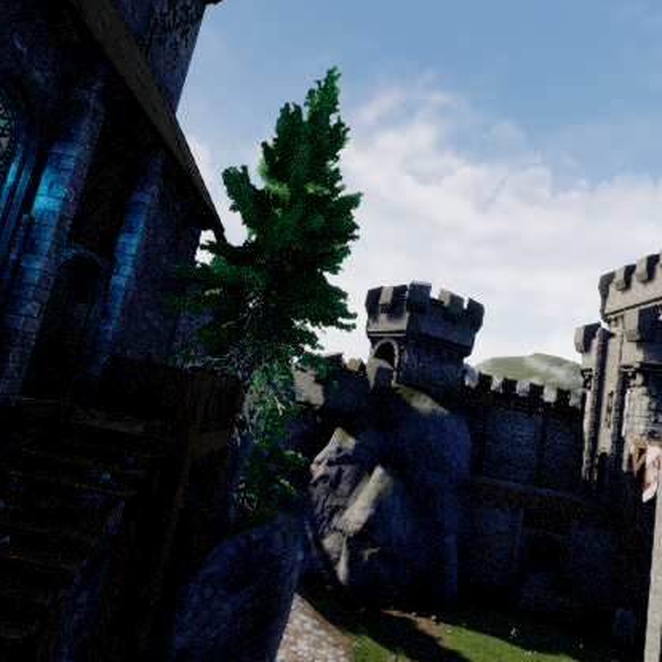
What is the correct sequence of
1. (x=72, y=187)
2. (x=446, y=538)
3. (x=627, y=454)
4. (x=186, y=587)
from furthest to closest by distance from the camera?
(x=627, y=454) → (x=446, y=538) → (x=186, y=587) → (x=72, y=187)

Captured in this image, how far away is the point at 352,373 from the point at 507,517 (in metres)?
12.3

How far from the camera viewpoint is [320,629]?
20.1 meters

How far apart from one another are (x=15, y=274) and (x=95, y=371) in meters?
3.33

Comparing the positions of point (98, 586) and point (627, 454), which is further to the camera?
point (627, 454)

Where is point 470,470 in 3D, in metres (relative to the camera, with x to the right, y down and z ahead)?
(8.52, 8.37, 30.92)

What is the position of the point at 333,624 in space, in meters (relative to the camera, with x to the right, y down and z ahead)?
(0.17, 11.63, 21.06)

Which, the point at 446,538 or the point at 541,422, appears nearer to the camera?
the point at 446,538

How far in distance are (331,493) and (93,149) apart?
78.0 ft

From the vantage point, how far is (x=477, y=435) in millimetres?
36855

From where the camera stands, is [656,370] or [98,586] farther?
[656,370]

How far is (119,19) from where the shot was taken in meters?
11.6

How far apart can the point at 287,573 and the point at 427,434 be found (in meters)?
19.9

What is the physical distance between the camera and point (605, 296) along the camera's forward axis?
43.0m

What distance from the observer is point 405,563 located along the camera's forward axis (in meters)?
26.2

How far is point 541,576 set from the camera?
1233 inches

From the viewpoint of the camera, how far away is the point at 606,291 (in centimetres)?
4271

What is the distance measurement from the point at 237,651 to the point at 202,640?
1.22m

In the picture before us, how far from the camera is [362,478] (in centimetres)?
2887

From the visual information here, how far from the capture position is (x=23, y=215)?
26.8ft

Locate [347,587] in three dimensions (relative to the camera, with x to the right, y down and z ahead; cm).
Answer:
(90, 1235, 2543)

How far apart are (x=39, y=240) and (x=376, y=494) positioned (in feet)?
75.4

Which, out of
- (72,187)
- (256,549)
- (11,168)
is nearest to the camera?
(11,168)
